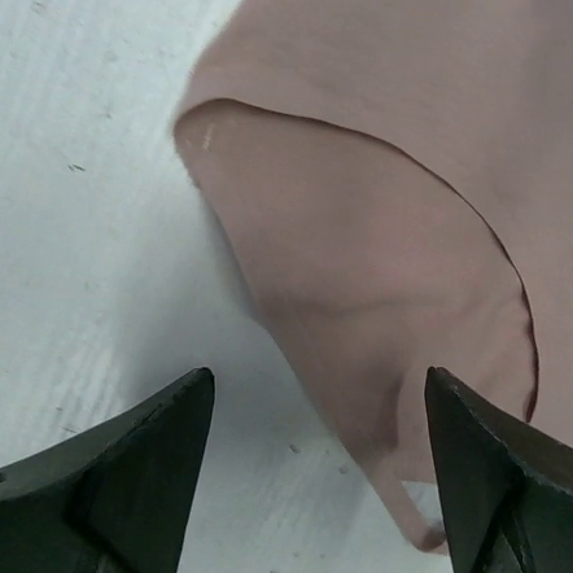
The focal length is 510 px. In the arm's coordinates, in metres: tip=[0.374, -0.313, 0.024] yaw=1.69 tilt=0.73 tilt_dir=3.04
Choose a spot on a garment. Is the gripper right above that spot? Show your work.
Garment: at (482, 178)
Where the gripper would land: (315, 365)
Offset right in the picture ≈ 0.054 m
Offset up in the picture ≈ 0.059 m
Picture right, in the arm's axes = (cos(yaw), sin(yaw)) = (cos(1.69), sin(1.69)) = (-0.119, 0.993)
Picture up, in the arm's axes = (-sin(yaw), cos(yaw)) = (-0.993, -0.119)
Move = offset right × picture right + offset up × picture up = 0.054 × (-0.119, 0.993) + 0.059 × (-0.993, -0.119) = (-0.065, 0.047) m
Target = tip + move = (0.374, -0.313) + (-0.065, 0.047) = (0.309, -0.266) m
Distance to move = √((-0.065)² + 0.047²) = 0.080 m
Lined up (within 0.02 m)? 0.080 ≥ 0.02, so no
